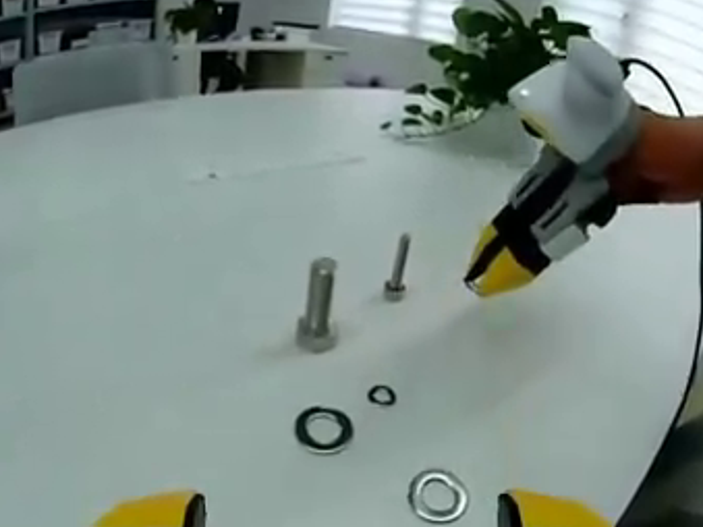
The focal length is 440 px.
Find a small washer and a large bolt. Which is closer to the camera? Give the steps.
Small washer: at (310, 415), depth ~ 27.4 cm
Large bolt: at (314, 337), depth ~ 32.1 cm
Comparison: 27.4 < 32.1
Closer: small washer
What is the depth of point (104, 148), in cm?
64.6
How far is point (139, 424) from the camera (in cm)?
24.8
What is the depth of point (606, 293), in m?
0.46
